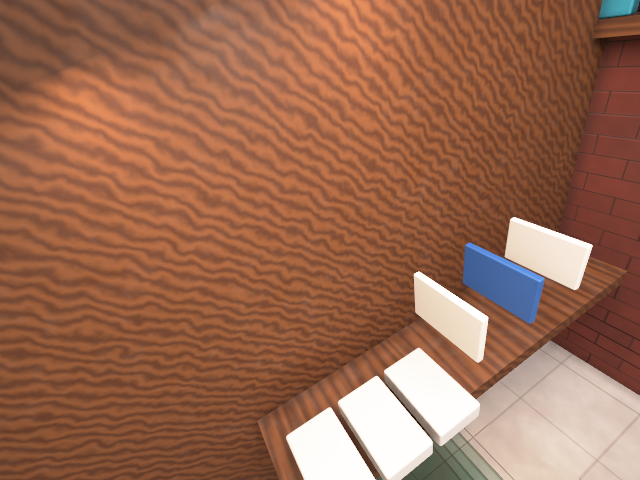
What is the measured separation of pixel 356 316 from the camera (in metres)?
1.007

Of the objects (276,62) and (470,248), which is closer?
(276,62)

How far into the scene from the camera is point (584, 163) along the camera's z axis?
1.253 meters

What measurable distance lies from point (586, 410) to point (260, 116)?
184.9 cm

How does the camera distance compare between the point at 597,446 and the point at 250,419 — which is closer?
the point at 250,419

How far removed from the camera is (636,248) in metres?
1.218

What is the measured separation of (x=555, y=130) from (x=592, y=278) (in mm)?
567

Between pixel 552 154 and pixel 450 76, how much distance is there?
0.653 m

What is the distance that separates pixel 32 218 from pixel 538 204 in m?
1.545

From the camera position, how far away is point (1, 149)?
0.465 metres

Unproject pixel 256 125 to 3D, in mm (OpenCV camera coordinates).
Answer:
(-125, -226, 624)

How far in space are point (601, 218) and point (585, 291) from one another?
0.353 meters

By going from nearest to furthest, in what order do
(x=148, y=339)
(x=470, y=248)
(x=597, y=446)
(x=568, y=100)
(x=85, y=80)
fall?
(x=85, y=80) → (x=148, y=339) → (x=470, y=248) → (x=568, y=100) → (x=597, y=446)

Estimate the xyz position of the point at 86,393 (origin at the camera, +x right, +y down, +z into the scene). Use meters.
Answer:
(-0.500, 0.329, 0.679)

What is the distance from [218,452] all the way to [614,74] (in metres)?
1.771

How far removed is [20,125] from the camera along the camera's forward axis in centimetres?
46.4

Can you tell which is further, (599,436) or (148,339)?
(599,436)

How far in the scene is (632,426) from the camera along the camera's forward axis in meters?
1.348

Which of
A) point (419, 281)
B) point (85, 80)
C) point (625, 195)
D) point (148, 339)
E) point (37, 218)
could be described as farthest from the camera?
point (625, 195)

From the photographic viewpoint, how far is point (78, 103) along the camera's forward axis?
0.485m

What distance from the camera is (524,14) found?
0.838 metres

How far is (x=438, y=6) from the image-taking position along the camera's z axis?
2.327 ft

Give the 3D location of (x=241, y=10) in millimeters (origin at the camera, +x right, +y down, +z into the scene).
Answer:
(-133, -389, 537)
